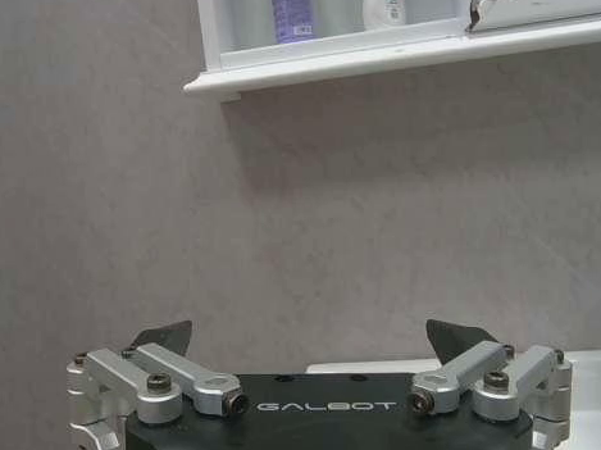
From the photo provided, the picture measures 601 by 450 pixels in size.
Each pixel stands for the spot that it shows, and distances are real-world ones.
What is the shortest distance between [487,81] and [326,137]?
0.20 m

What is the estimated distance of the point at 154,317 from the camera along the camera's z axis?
27.87 inches

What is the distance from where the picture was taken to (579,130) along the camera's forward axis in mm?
581

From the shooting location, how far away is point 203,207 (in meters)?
0.66

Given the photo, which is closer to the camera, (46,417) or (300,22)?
(300,22)

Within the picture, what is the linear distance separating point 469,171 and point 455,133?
0.157ft

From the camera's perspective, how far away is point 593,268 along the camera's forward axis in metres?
0.62

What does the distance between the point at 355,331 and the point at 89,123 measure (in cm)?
44.7

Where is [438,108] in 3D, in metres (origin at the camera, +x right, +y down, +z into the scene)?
(0.162, -0.137, 0.592)

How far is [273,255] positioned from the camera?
66.2 cm

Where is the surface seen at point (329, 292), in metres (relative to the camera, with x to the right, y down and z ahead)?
(0.038, 0.089, 0.666)

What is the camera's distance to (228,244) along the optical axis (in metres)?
0.67

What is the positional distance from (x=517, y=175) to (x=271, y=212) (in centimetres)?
30.1

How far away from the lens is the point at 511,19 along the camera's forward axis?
1.530ft

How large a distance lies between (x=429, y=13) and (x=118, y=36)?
38.1 cm

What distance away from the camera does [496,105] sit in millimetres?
585

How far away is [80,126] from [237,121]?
0.22m

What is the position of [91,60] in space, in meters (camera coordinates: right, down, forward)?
(-0.269, -0.211, 0.632)

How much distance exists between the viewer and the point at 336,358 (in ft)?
2.25
